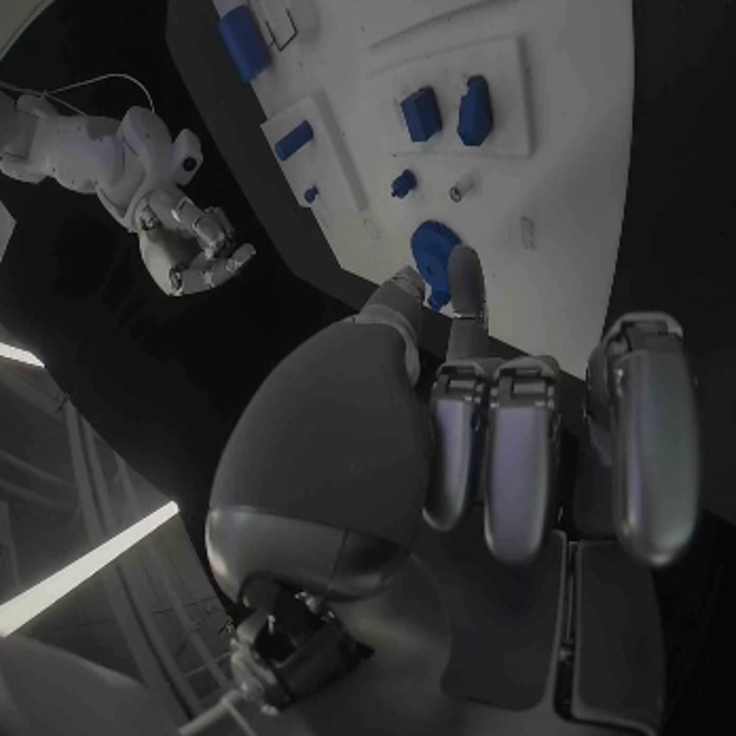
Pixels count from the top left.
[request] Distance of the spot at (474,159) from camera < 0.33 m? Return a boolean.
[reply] true
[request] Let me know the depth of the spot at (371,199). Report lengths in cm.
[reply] 26.6 cm
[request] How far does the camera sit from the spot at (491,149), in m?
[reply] 0.129 m
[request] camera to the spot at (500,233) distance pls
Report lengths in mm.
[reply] 176 mm
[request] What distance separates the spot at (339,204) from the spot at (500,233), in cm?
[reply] 18.3 cm
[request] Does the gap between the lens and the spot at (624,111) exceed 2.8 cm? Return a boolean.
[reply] true
